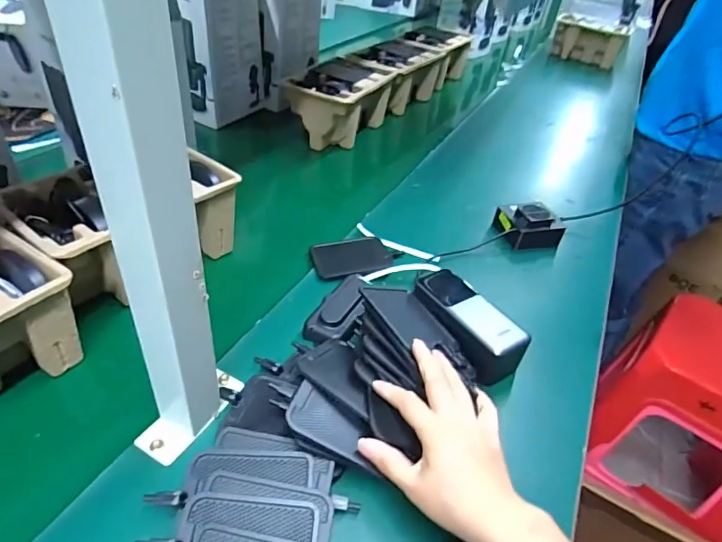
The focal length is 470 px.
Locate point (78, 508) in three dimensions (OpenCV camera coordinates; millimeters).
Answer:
(-209, 176, 329)

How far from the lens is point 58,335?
1.341ft

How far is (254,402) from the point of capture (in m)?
0.413

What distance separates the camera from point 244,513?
0.334 meters

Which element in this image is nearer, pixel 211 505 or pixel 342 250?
pixel 211 505

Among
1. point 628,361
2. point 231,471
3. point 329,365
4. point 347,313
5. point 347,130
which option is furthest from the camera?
point 628,361

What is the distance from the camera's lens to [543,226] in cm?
67.8

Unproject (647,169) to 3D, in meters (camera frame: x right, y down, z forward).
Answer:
(0.563, -0.199, 0.955)

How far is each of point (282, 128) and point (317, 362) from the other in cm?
73.3

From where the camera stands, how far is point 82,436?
0.439 meters

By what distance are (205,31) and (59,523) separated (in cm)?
75.7

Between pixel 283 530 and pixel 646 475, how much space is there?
133.9cm

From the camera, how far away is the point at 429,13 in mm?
2068

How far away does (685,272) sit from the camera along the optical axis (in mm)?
1300

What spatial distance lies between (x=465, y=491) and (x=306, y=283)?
1.048ft

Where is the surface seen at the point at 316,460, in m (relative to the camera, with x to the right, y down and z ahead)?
(-0.036, 0.154, 0.370)

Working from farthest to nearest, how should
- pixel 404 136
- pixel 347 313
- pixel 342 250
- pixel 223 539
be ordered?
1. pixel 404 136
2. pixel 342 250
3. pixel 347 313
4. pixel 223 539

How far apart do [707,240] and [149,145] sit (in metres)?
1.436

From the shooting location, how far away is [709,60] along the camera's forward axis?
0.842m

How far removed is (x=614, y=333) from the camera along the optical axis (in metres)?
1.082

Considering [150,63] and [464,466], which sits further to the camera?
[464,466]

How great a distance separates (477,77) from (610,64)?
40.8 centimetres

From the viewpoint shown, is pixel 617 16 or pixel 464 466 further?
pixel 617 16
